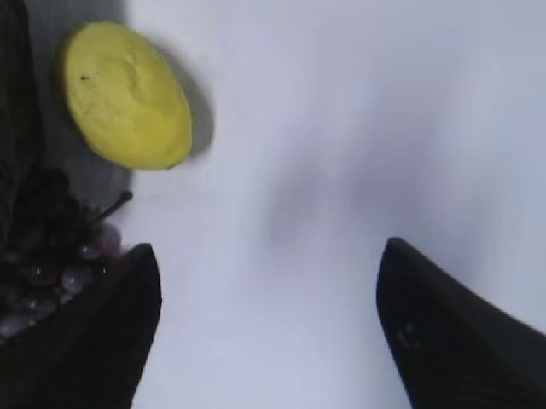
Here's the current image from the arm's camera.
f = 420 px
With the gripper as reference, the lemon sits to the left.
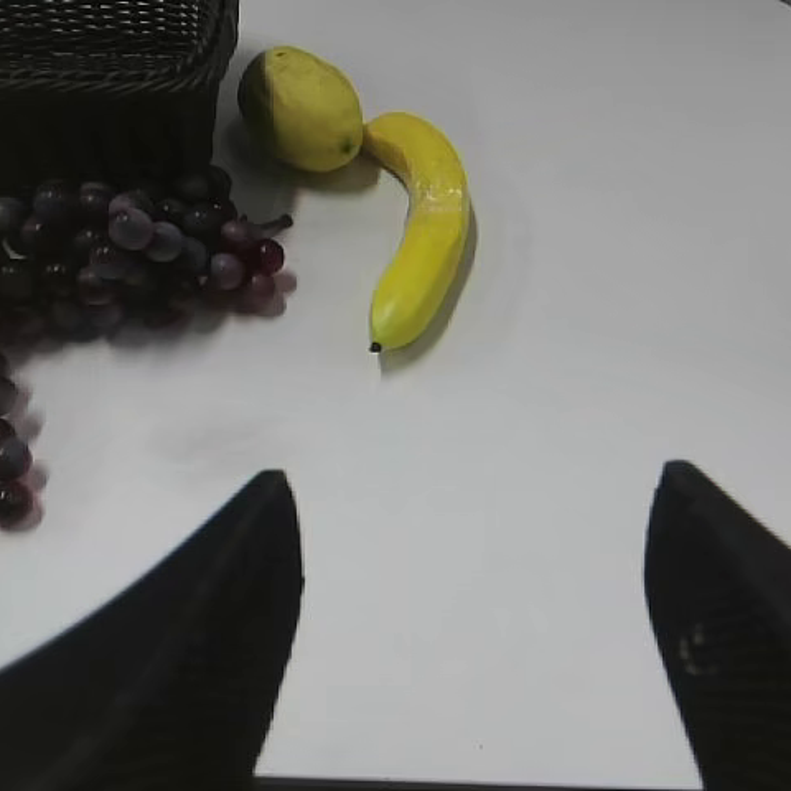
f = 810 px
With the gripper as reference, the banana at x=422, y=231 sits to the left.
